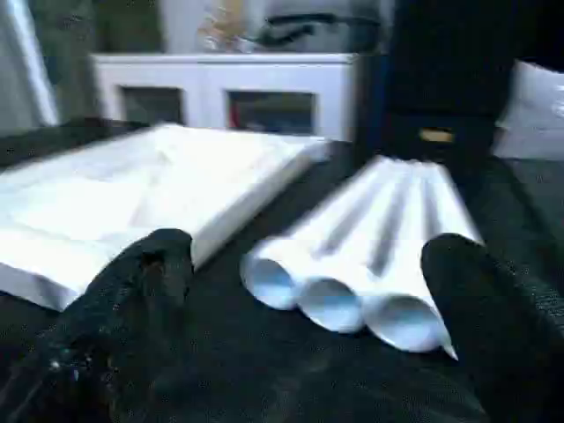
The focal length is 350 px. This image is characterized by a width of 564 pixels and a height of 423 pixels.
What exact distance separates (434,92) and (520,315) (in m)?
0.920

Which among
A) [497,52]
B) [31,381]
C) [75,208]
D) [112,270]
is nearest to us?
[31,381]

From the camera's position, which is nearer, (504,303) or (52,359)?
(52,359)

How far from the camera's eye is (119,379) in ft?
0.207

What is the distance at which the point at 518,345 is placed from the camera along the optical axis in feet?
0.250

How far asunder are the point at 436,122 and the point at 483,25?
0.230m

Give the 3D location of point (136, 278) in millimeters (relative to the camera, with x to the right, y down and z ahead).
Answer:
(-29, 13, 71)

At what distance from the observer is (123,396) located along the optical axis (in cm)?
6.4

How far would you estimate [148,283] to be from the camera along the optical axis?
2.91 inches

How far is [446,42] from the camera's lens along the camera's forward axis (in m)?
0.811

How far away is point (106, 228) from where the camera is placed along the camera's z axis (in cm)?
41.6

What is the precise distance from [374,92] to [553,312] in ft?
3.054

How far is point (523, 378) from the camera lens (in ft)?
0.243

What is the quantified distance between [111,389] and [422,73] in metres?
0.961

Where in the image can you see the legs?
(352, 273)

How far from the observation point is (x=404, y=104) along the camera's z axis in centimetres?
90.0

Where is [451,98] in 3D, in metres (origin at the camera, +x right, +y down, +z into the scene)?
(0.428, -0.292, 0.860)

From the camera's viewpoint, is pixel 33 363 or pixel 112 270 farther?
pixel 112 270
